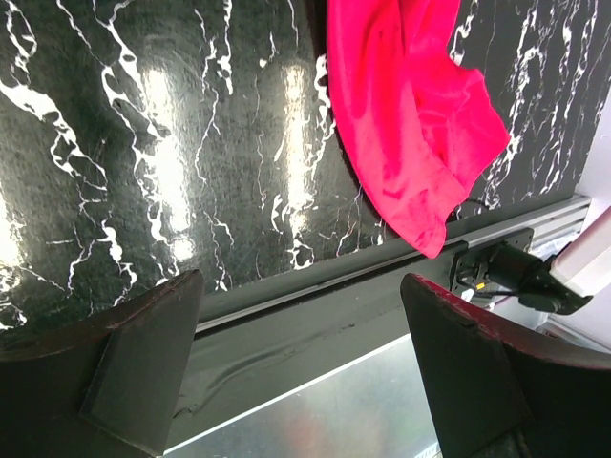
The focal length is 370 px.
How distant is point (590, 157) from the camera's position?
2.299 feet

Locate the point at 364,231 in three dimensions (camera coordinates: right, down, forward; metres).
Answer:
(0.064, -0.001, 0.420)

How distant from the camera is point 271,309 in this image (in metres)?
0.390

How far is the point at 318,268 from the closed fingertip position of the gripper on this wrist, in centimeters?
25.7

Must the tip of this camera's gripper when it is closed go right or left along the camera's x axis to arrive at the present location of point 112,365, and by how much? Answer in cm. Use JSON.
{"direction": "left", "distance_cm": 4.1}

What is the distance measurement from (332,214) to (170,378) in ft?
0.942

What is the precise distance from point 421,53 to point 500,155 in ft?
0.776

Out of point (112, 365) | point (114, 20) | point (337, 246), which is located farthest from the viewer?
point (337, 246)

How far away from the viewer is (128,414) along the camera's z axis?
0.291 ft

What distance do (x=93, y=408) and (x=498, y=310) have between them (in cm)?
73.8

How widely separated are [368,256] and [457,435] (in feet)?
1.136

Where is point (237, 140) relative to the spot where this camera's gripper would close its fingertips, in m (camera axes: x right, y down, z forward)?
(-0.055, -0.094, 0.154)

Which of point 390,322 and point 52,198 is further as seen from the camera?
point 390,322

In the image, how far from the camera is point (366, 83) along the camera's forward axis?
32.7 cm

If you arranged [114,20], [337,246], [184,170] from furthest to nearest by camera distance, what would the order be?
[337,246]
[184,170]
[114,20]

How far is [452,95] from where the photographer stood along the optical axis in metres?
0.363

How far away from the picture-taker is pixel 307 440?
0.506 metres

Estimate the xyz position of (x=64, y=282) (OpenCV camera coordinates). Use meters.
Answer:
(-0.179, 0.037, 0.272)

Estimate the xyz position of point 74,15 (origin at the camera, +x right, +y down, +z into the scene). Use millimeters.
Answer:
(-139, -130, 221)

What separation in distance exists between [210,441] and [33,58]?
387 mm

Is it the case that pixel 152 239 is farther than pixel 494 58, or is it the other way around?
pixel 494 58

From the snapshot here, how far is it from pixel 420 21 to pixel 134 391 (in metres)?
0.356

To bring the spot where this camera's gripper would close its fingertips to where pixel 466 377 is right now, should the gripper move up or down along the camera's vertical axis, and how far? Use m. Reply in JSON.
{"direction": "down", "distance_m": 0.017}

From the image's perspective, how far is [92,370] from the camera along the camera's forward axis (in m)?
0.073

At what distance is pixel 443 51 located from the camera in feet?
1.155

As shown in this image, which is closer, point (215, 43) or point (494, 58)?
point (215, 43)

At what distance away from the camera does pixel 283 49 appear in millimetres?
295
